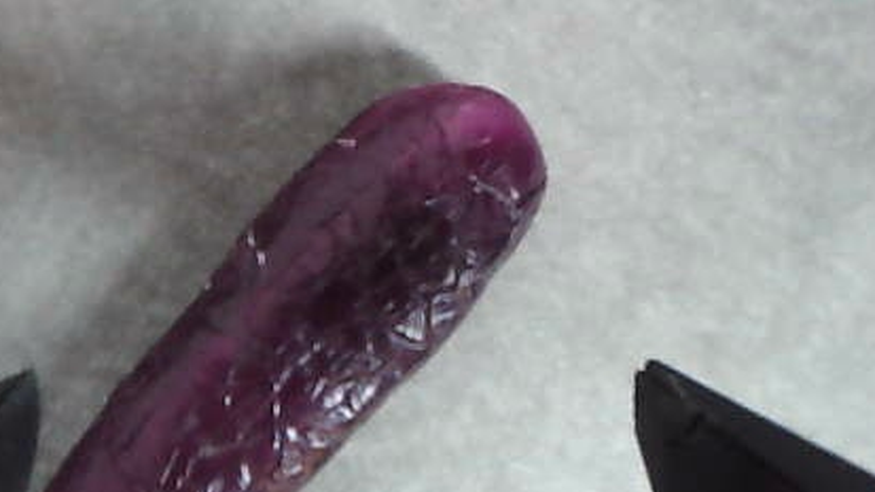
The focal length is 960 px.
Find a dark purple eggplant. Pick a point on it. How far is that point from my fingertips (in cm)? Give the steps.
Where the fingertips would meet: pixel (339, 397), depth ≈ 13.3 cm
Dark purple eggplant: pixel (378, 244), depth ≈ 16.7 cm
Forward = object depth - fingertip depth = 16.7 - 13.3 = 3.4 cm
Right of the fingertips ≈ 0.7 cm
Down from the fingertips ≈ -2.0 cm
Total distance = √(forward² + right² + down²) = √(3.4² + 0.7² + (-2.0)²) = 4.0 cm
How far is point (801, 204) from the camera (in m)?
0.22
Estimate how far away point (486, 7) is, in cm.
20.6
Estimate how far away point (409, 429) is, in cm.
20.9
